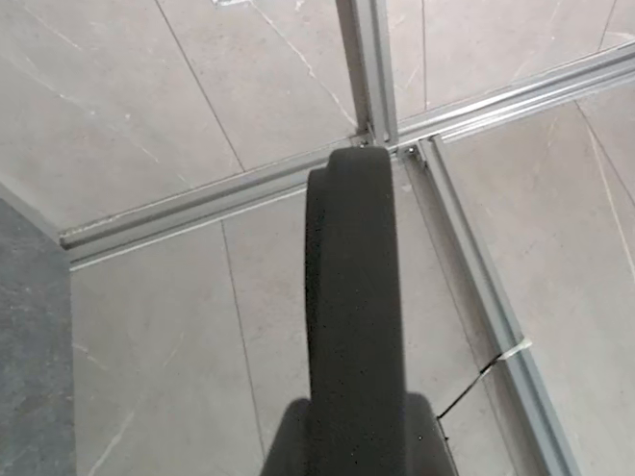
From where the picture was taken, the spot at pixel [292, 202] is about 34.5 in away.
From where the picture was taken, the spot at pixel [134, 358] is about 33.0 in away.
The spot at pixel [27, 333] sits 27.5 in from the camera.
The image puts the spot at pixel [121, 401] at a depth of 32.4 in.
